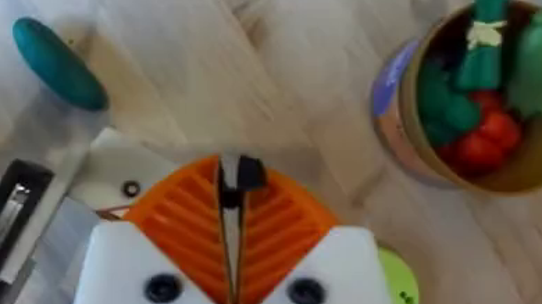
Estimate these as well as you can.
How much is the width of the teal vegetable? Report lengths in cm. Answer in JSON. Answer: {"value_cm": 3.5}
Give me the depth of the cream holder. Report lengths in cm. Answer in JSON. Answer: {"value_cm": 25.3}
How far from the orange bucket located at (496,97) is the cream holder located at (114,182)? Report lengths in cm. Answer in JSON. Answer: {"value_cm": 31.8}
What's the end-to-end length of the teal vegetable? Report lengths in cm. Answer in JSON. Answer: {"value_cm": 9.4}
